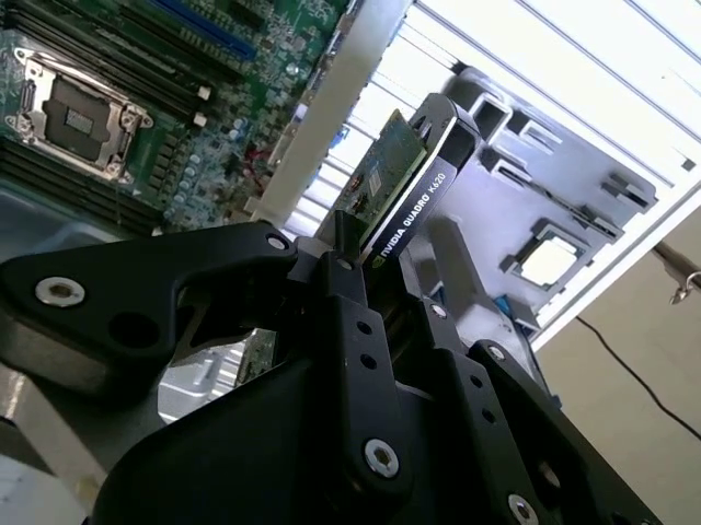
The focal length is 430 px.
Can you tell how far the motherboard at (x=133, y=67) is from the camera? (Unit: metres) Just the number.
0.319
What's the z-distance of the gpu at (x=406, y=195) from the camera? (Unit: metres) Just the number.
0.126
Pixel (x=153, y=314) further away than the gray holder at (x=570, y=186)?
Nope.
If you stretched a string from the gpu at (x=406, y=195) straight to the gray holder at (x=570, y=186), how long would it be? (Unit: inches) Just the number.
12.6
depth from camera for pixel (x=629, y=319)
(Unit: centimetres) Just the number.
156.9
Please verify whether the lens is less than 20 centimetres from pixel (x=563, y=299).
Nope.
